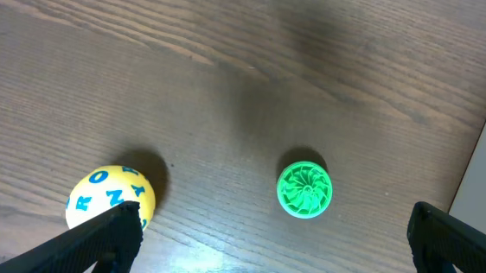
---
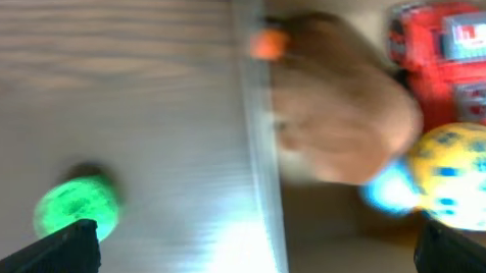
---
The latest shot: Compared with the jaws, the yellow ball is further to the right in the image.
